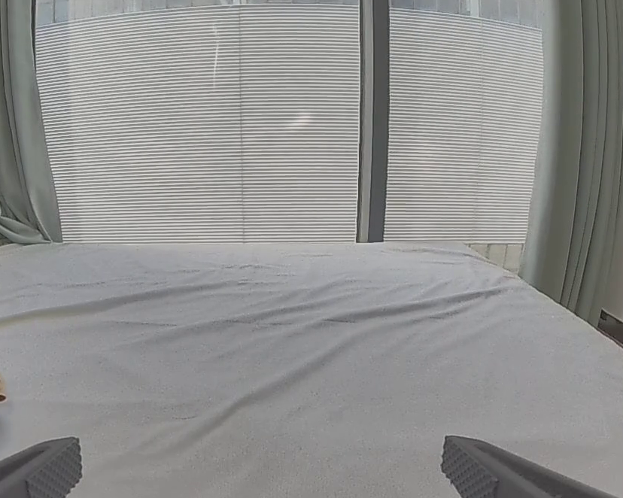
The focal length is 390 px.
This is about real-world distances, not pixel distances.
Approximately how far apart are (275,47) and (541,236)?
1.33m

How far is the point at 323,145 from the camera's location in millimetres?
1566

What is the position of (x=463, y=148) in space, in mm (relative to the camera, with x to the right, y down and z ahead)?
(620, -402, 1520)

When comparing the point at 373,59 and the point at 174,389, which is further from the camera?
the point at 373,59

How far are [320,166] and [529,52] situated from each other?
1.03m

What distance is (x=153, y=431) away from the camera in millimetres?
482

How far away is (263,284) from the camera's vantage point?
3.466ft

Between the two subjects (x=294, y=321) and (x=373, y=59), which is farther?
(x=373, y=59)

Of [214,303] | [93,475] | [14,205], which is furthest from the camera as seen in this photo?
[14,205]

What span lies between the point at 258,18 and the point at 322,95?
1.335ft

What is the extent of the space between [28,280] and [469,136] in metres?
1.67

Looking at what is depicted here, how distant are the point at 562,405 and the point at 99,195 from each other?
5.467 feet

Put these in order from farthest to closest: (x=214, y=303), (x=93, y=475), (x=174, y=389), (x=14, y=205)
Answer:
(x=14, y=205), (x=214, y=303), (x=174, y=389), (x=93, y=475)

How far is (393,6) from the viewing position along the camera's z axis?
135.7cm

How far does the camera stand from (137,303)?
0.88 meters

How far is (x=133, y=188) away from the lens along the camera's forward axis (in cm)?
149.8

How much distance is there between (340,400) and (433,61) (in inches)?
53.28

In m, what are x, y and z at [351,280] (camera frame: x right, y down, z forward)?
(0.115, 0.088, 1.107)

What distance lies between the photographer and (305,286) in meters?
1.04

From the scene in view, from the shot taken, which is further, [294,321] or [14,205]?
[14,205]

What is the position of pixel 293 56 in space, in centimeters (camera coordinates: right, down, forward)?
(-5.8, -76.8, 146.3)

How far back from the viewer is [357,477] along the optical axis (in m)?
0.43

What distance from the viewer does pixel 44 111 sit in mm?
1359
